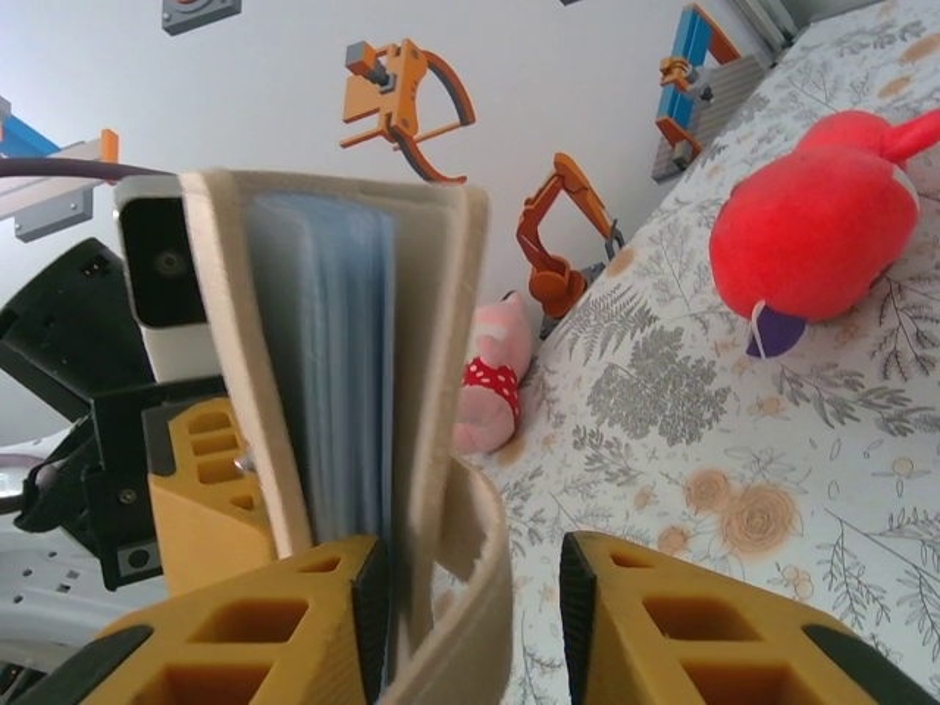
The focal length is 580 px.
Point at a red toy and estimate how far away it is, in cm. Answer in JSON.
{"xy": [817, 223], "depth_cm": 30.6}
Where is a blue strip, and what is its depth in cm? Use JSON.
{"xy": [31, 143], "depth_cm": 57.7}
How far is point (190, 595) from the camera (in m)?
0.071
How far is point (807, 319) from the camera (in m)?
0.342
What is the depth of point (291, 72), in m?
0.605
